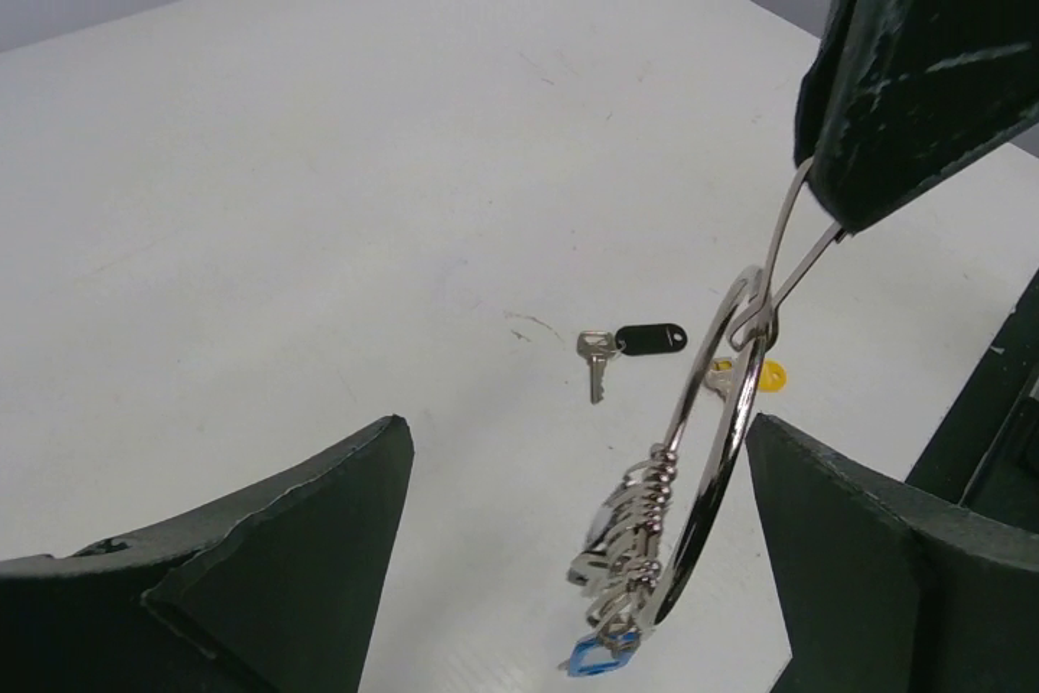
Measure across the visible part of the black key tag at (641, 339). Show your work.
Actual size ≈ 4.7 cm
Opposite edges: (617, 341), (686, 337)
Size in pixels = √((686 − 617)² + (341 − 337)²) = 69 px
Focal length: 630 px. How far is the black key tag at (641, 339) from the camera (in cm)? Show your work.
Depth = focal length × actual size ÷ size in pixels = 630 × 4.7 ÷ 69 = 42.9 cm
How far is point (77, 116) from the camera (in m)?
0.460
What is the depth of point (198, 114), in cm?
47.5
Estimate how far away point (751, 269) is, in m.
0.455
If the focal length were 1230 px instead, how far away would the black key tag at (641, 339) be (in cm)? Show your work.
Depth = focal length × actual size ÷ size in pixels = 1230 × 4.7 ÷ 69 = 83.8 cm
